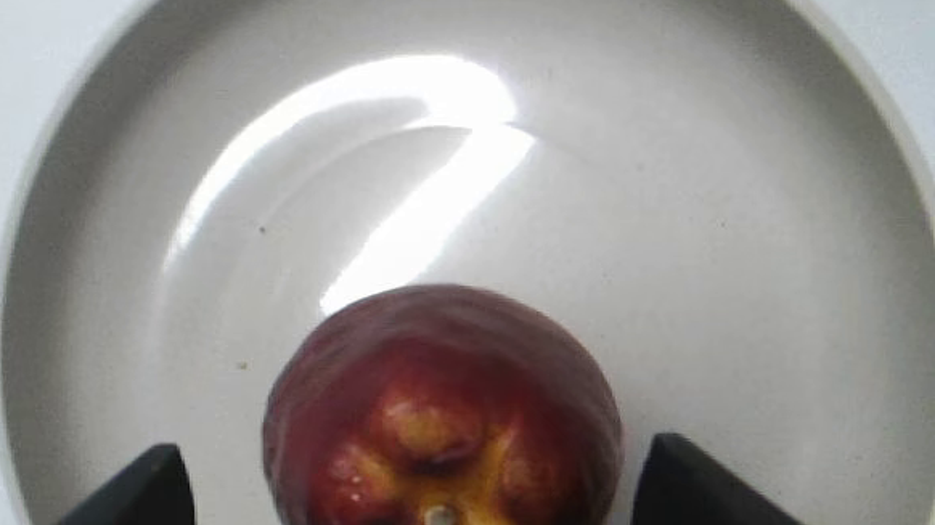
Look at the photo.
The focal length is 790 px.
the beige plate at pixel (743, 227) depth estimate (cm) = 16.7
end effector aim correction toward the beige plate at pixel (743, 227) (cm; use signs: + is left and up) = [-7.0, 2.6]
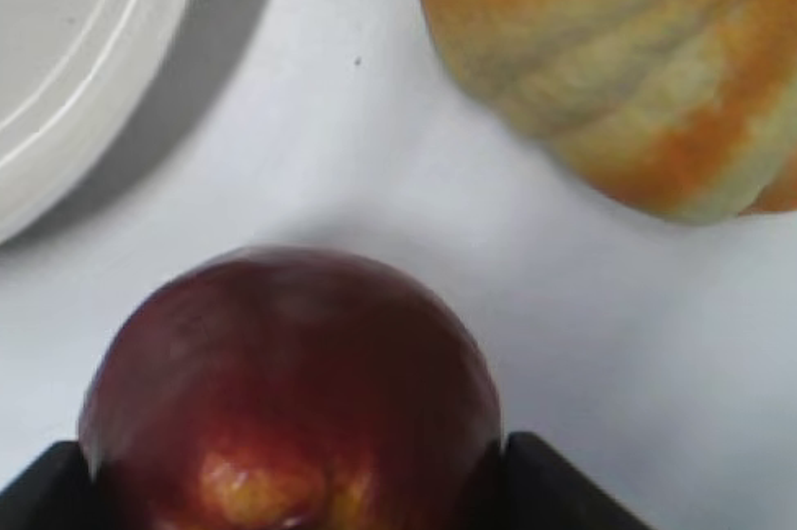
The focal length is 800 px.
the apple at pixel (288, 475) depth estimate (cm) = 9.7
end effector aim correction toward the apple at pixel (288, 475) (cm; positive means left and up) = [0.1, 1.8]
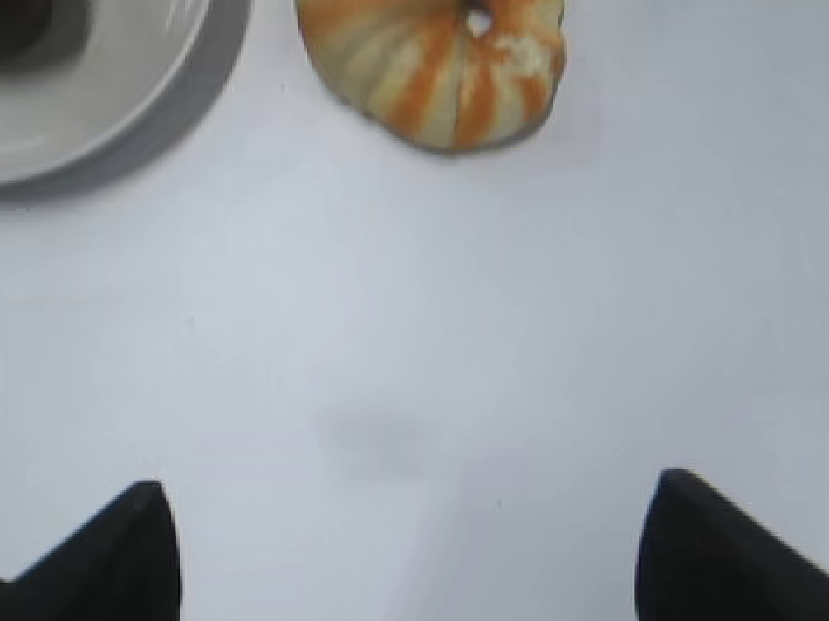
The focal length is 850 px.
the plate at pixel (67, 105) depth estimate (cm) = 33.0
end effector aim correction toward the plate at pixel (67, 105) (cm; use signs: + is left and up) = [12.8, 2.9]
